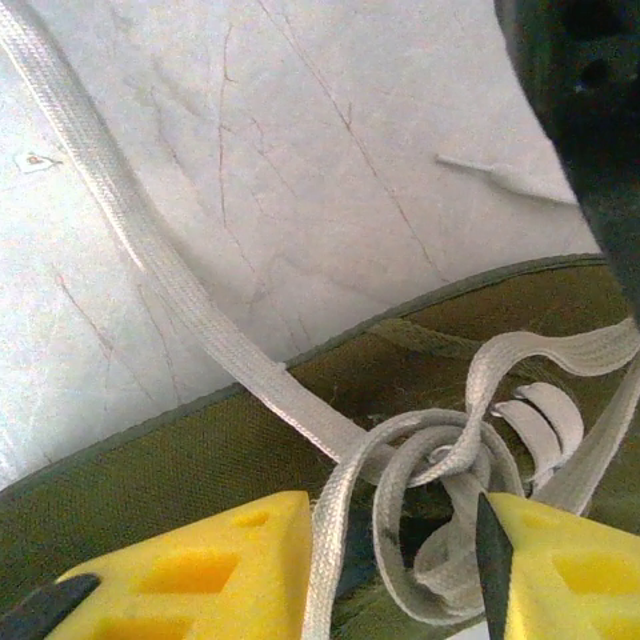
Question: Approach-axis distance from fingertips to the green shoe @ (215, 454), please. Use centimetres. Answer in JSON.
Answer: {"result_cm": 3.3}

Question: How much lateral travel brings the tool tip in line with the green shoe @ (215, 454)? Use centimetres. Answer in JSON. Use signs: + is right.
Answer: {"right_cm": -4.4}

